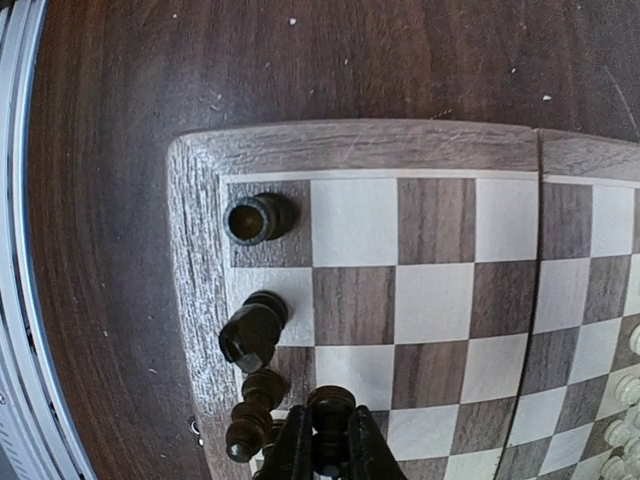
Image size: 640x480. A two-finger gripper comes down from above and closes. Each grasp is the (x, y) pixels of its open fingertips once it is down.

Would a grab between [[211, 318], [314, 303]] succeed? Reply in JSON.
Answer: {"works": true}

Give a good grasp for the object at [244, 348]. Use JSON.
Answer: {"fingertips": [[249, 274], [277, 356]]}

